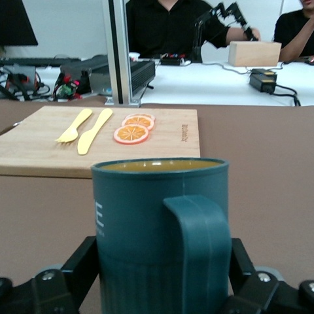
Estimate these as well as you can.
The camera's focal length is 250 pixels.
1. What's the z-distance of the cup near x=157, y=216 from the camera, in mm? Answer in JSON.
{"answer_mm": 98}
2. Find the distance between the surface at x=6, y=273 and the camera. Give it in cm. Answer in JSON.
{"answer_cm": 22.5}
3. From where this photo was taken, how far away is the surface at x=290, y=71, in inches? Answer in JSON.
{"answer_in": 39.5}
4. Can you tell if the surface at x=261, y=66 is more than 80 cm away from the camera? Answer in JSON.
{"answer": true}
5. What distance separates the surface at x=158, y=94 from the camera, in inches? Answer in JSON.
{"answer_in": 28.3}
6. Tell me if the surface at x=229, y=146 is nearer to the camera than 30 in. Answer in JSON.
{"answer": true}
